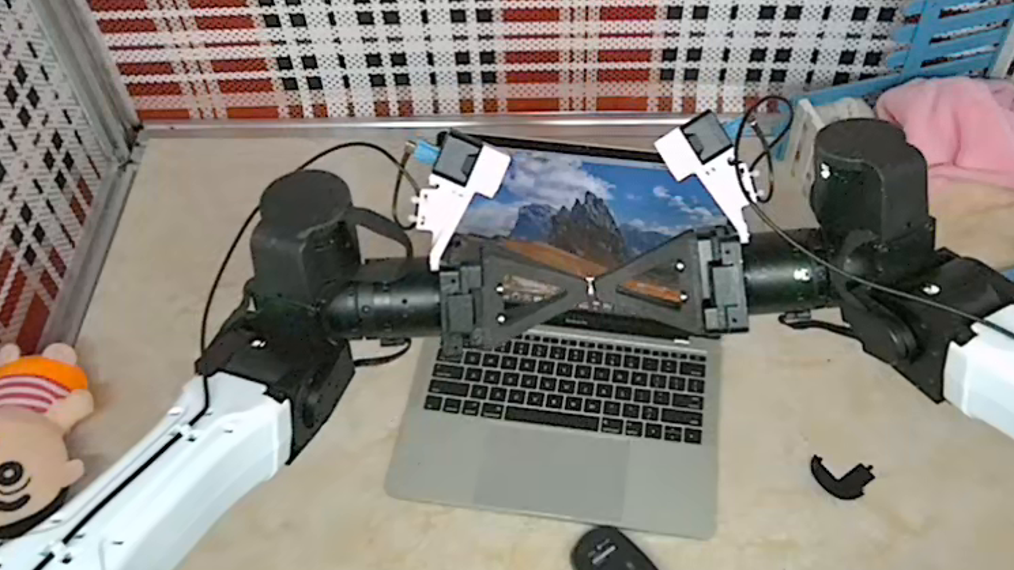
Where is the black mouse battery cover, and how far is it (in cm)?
(849, 484), 93.7 cm
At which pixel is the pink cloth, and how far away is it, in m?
(988, 135), 1.021 m
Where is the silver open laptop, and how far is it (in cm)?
(617, 425), 97.0 cm
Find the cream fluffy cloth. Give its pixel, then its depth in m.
(991, 222), 1.031 m
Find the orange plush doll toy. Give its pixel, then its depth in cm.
(7, 463), 86.7 cm
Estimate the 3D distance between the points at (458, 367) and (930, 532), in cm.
47.2
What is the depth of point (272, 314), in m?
0.642
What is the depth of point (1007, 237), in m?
1.016
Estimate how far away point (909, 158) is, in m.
0.607
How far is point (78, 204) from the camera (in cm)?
119.8
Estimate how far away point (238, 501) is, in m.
0.570
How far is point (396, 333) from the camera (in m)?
0.678
